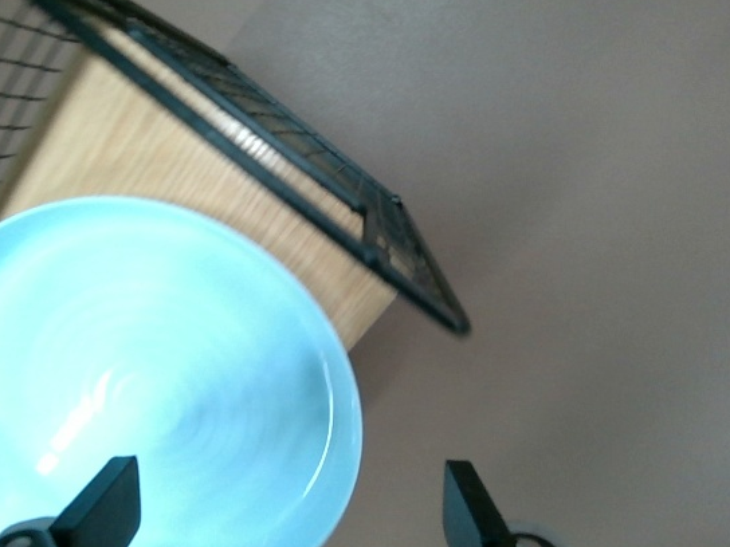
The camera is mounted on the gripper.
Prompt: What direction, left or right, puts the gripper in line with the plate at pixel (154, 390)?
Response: left

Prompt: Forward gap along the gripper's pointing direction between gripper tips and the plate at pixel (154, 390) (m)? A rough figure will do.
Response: 0.05

